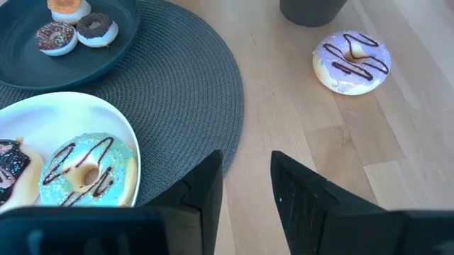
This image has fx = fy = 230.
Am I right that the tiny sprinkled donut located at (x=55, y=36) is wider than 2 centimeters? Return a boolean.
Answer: true
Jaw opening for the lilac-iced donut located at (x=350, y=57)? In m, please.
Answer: approximately 0.080 meters
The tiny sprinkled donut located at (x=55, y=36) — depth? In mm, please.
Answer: approximately 290 millimeters
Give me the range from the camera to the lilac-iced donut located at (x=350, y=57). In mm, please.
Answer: approximately 260 millimeters
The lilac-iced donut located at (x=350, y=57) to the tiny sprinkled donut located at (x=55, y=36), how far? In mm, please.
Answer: approximately 362 millimeters
